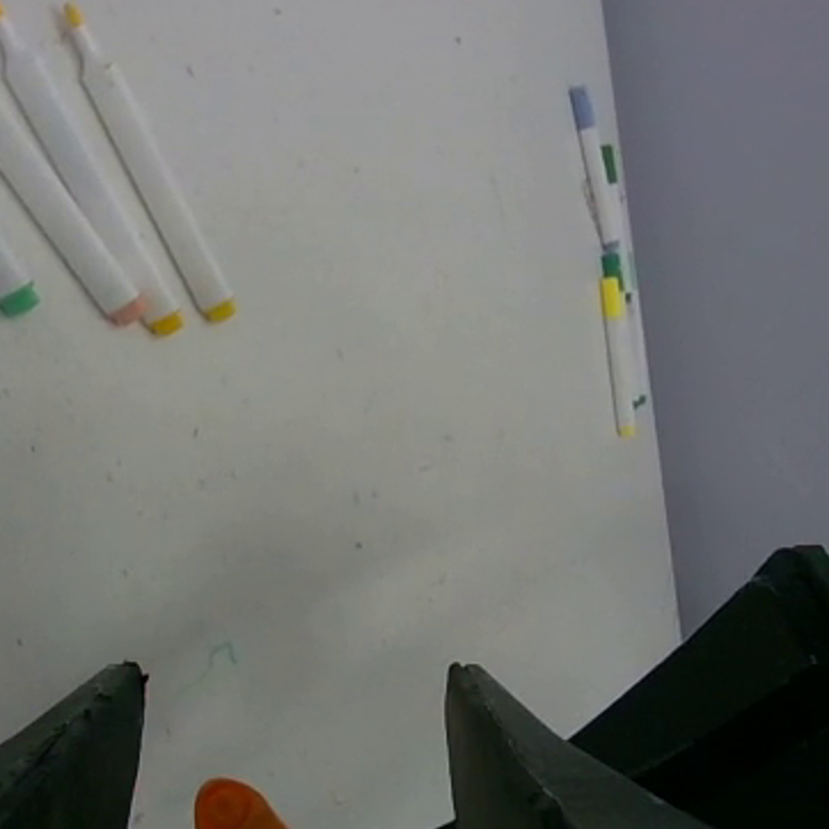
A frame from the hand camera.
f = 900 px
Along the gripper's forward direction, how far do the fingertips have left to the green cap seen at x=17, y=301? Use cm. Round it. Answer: 14 cm
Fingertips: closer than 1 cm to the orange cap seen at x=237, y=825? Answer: no
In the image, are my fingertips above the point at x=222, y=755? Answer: yes
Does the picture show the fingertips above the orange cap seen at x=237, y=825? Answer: yes
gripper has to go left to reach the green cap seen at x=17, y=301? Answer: yes
